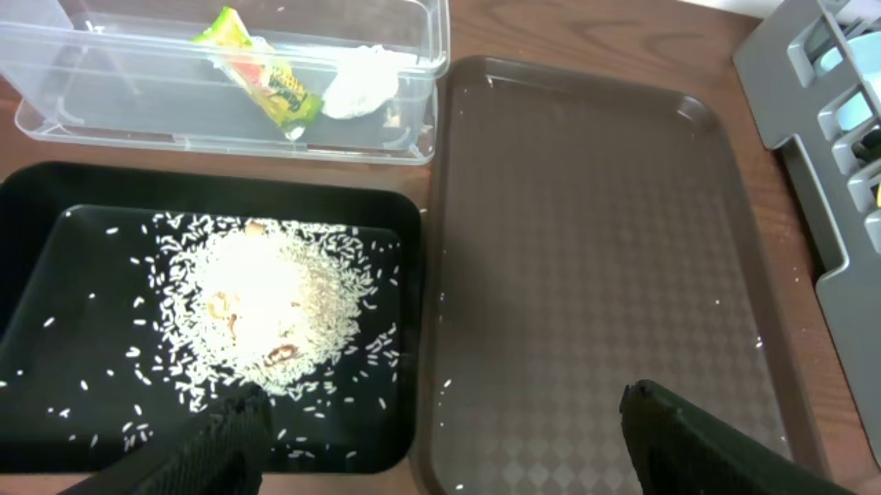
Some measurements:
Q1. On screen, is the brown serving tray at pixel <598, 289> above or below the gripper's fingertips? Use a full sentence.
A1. In the photo, the brown serving tray at pixel <598, 289> is above the gripper's fingertips.

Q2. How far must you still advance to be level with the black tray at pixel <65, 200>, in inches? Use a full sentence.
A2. In the gripper's forward direction, the gap from the tips to the black tray at pixel <65, 200> measures 9.0 in.

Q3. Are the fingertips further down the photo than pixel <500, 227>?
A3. Yes.

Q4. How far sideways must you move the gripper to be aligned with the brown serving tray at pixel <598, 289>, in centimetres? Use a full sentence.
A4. In the left-right direction, the brown serving tray at pixel <598, 289> is displaced from the claw by 12.6 cm to the right.

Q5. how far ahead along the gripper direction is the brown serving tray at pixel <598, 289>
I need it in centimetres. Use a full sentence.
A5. The along-axis distance from the fingertips to the brown serving tray at pixel <598, 289> works out to 24.2 cm.

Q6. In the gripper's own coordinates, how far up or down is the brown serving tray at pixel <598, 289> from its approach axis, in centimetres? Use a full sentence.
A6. The up/down move of the end effector in its own frame that lines it up with the brown serving tray at pixel <598, 289> is 11.9 cm down.

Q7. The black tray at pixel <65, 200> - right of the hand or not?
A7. no

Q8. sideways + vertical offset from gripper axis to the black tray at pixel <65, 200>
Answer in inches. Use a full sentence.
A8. Aligning the claw with the black tray at pixel <65, 200> in the gripper frame takes 10.7 in to the left and 1.4 in down.

